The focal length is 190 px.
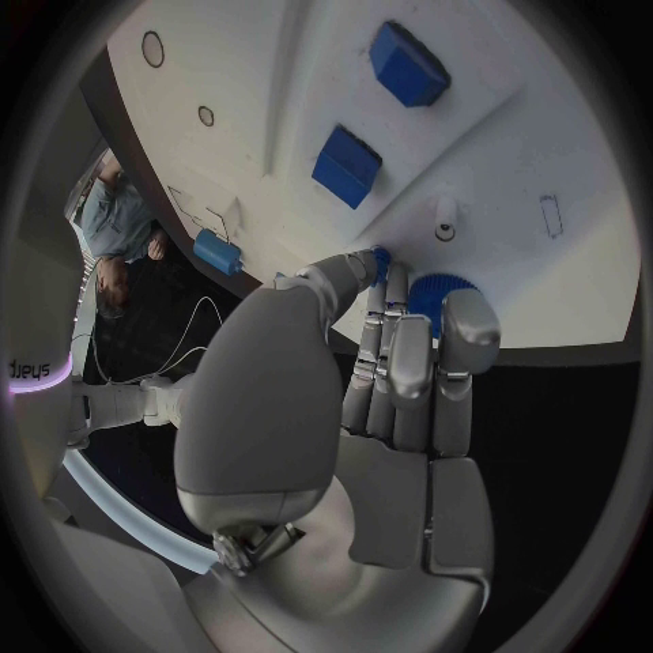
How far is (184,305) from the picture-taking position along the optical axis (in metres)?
1.028

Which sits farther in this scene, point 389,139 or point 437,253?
point 437,253

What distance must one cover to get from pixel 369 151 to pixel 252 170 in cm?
7.4

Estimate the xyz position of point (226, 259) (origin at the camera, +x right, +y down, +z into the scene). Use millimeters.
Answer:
(-131, -70, 210)

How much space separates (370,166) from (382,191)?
0.017 metres

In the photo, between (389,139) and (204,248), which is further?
(204,248)

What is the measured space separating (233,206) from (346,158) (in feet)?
0.404

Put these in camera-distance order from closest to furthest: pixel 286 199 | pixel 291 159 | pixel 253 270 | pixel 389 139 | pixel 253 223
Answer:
pixel 389 139, pixel 291 159, pixel 286 199, pixel 253 223, pixel 253 270

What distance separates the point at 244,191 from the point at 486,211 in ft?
0.521

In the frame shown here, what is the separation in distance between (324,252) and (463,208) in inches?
4.28

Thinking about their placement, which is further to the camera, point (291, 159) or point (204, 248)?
point (204, 248)

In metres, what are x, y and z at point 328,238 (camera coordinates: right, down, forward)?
(-0.001, -0.053, 0.133)

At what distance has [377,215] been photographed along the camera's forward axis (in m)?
0.090

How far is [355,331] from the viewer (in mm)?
287

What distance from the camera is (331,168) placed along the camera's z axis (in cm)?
5.7

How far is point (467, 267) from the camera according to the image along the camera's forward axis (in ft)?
0.317

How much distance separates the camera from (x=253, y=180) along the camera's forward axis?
0.110 meters

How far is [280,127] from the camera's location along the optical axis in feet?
0.231

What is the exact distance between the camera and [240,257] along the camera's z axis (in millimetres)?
255

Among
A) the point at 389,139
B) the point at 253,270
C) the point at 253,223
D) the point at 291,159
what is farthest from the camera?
the point at 253,270

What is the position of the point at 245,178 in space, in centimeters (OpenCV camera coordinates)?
(-6.1, -8.7, 11.1)

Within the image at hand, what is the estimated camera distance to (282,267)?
0.217 meters
